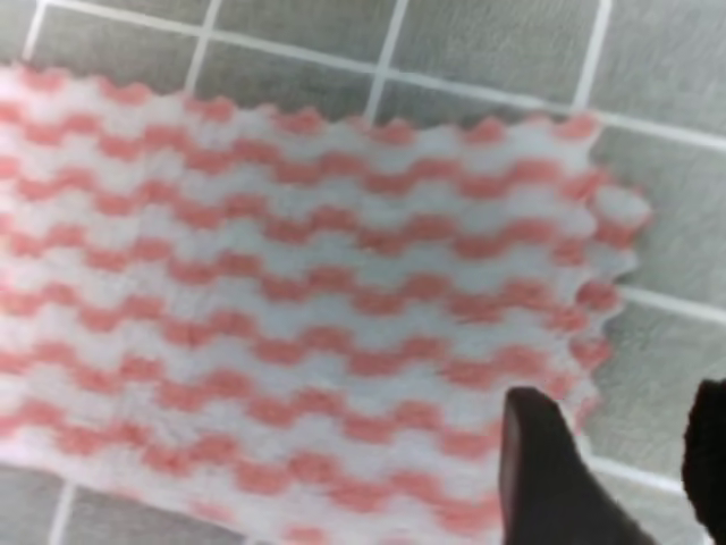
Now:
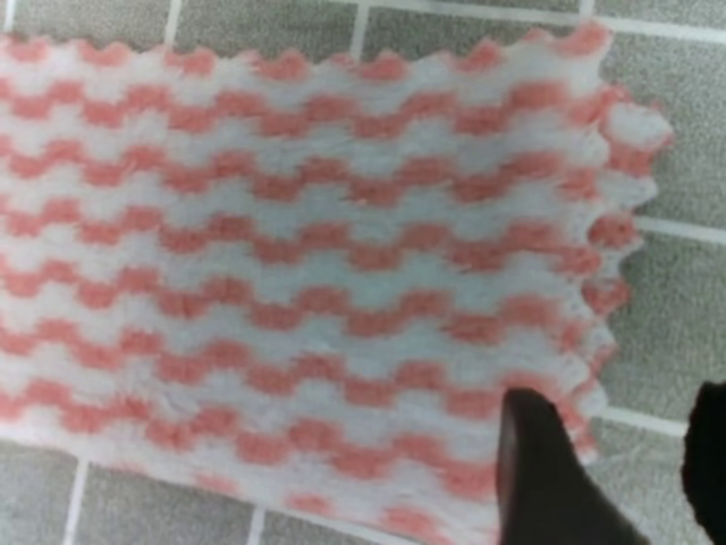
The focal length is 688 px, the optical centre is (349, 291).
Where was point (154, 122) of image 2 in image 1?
[170, 160]
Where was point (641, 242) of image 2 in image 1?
[623, 308]
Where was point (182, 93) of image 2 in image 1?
[199, 136]
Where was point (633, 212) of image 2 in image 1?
[616, 281]
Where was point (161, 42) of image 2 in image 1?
[182, 88]
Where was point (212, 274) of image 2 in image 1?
[220, 307]
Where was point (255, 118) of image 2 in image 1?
[271, 166]
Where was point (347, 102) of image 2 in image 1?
[361, 159]
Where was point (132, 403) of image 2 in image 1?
[129, 428]
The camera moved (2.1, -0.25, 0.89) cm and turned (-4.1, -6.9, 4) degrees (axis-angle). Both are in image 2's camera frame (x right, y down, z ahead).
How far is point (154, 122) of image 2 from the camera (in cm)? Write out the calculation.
Match in image 1: (170, 160)
Lens distortion: small
Corrected for the turn = (170, 160) rotated by (4.1, 6.9, -4) degrees = (244, 122)
Disparity in x = 244 − 154 = 90 px
Pixels from centre = 244 − 349 = -105 px
Depth = (focal length × move right − pixels from centre × move ahead) / disparity = (688 × 2.1 − (-105) × 0.89) / 90 = (1444.8 − (-93.45)) / 90 = 1538.25 / 90 = 17.1 cm
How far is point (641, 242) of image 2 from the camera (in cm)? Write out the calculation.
Match in image 1: (623, 308)
Lens distortion: small
Corrected for the turn = (623, 308) rotated by (4.1, 6.9, -4) degrees = (724, 235)
Disparity in x = 724 − 641 = 83 px
Pixels from centre = 724 − 349 = 375 px
Depth = (focal length × move right − pixels from centre × move ahead) / disparity = (688 × 2.1 − 375 × 0.89) / 83 = (1444.8 − 333.75) / 83 = 1111.05 / 83 = 13.4 cm
